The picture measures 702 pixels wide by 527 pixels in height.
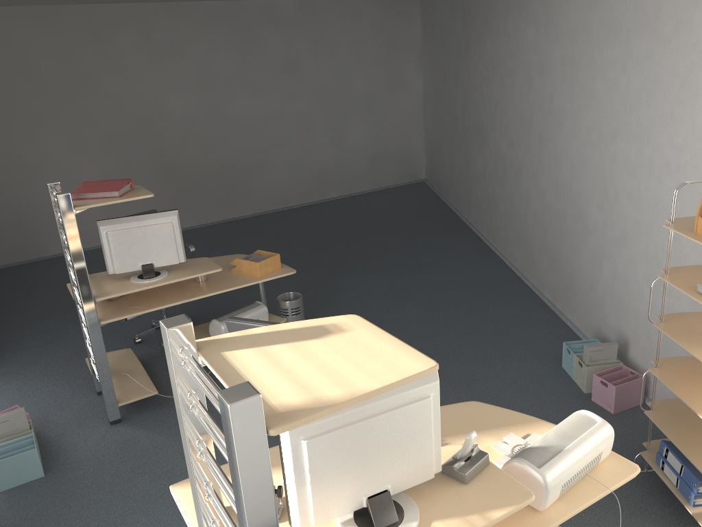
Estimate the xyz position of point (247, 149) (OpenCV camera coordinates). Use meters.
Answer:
(-1.51, -1.66, 8.86)

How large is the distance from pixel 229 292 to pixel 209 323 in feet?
4.62

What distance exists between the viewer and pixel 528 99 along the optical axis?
5438 mm

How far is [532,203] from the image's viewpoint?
559 centimetres

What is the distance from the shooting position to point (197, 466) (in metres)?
1.78

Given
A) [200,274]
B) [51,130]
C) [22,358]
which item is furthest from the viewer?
[51,130]

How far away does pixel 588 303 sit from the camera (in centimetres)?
461

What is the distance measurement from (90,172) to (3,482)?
5176 mm

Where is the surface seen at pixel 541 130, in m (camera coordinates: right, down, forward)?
(1.63, -1.14, 5.21)

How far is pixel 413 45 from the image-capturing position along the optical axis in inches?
390

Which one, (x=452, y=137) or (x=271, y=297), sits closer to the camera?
(x=271, y=297)

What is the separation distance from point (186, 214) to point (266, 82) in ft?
7.29

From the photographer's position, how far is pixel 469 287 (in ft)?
19.3

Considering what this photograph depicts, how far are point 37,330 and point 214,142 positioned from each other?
153 inches

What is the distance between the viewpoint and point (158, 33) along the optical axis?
7848 millimetres

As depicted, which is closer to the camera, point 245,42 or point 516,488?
point 516,488

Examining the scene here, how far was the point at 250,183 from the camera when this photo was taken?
902cm

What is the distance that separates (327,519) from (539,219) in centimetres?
425

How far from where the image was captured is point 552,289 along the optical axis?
5.29 metres

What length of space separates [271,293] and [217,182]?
3.23m

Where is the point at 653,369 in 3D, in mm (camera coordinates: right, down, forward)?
(1506, 527, 3025)

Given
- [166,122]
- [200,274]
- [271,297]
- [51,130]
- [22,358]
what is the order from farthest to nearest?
[166,122] > [51,130] > [271,297] > [22,358] > [200,274]

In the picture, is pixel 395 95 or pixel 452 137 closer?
pixel 452 137
